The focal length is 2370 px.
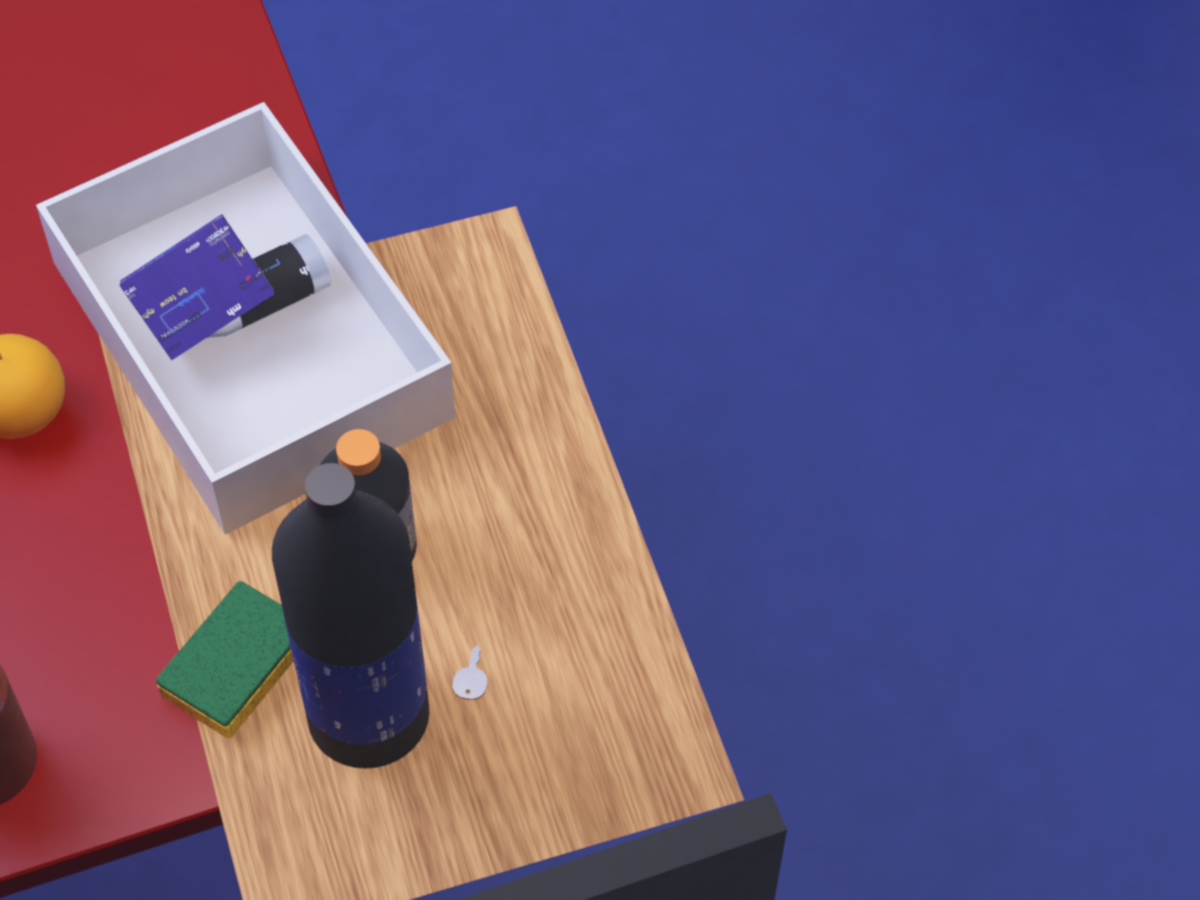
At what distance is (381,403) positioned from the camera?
176.4 centimetres

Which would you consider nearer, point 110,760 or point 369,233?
point 110,760

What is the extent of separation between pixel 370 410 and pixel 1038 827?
1.130 meters

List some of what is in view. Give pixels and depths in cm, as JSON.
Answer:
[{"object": "sponge", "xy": [229, 661], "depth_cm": 169.3}, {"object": "bottle", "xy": [352, 621], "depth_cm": 149.6}]

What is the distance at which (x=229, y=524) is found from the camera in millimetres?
1772

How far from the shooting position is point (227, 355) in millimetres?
1864

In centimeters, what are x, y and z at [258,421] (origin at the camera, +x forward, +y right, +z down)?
(183.1, -26.4, -2.2)

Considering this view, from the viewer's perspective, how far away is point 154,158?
1.880 meters

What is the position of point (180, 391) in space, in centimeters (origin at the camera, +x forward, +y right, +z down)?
(184.6, -32.6, -4.6)

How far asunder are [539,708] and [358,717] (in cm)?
15.4

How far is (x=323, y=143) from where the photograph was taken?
3.089 m

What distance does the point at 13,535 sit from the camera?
1.778 metres

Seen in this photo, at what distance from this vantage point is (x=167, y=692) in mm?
1688

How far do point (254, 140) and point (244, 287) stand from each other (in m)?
0.177

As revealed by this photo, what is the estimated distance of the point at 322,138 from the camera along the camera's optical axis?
10.150 ft

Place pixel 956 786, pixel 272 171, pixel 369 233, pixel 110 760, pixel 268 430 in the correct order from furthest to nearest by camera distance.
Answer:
pixel 369 233 > pixel 956 786 > pixel 272 171 > pixel 268 430 > pixel 110 760

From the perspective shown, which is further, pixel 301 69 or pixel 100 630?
pixel 301 69

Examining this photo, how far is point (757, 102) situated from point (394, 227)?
0.515 meters
